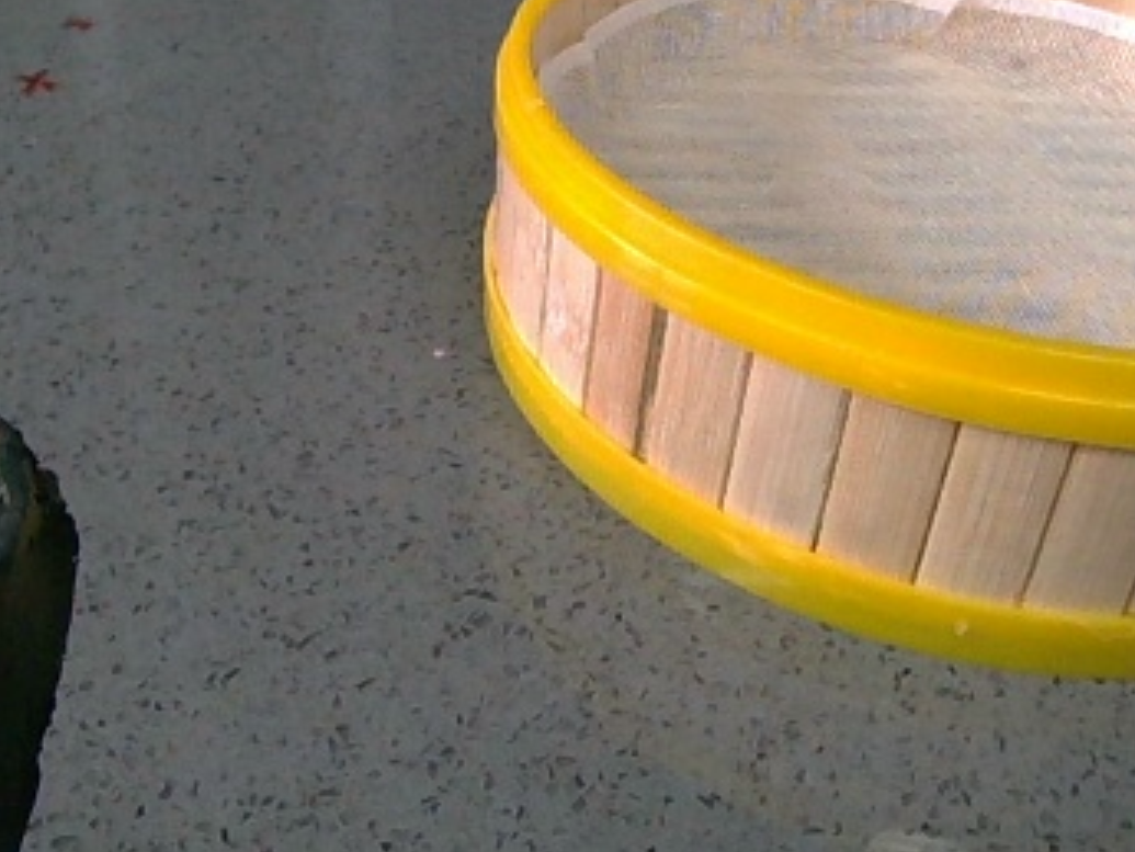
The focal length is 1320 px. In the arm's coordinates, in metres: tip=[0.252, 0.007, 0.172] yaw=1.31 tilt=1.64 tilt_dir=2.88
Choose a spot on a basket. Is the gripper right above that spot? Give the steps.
Basket: pixel (942, 481)
Spot straight below the gripper: below the picture
Gap right in the picture ≈ 0.069 m
Gap up in the picture ≈ 0.096 m
Picture right, in the arm's axes = (cos(yaw), sin(yaw)) = (cos(1.31), sin(1.31)) = (0.258, 0.966)
Picture up, in the arm's axes = (-sin(yaw), cos(yaw)) = (-0.966, 0.258)
Move = gap right × picture right + gap up × picture up = 0.069 × (0.258, 0.966) + 0.096 × (-0.966, 0.258) = (-0.075, 0.091) m
Goal = tip + move = (0.252, 0.007) + (-0.075, 0.091) = (0.177, 0.098) m
Length of the move = √((-0.075)² + 0.091²) = 0.118 m
Lined up (within 0.02 m)? 0.118 ≥ 0.02, so no
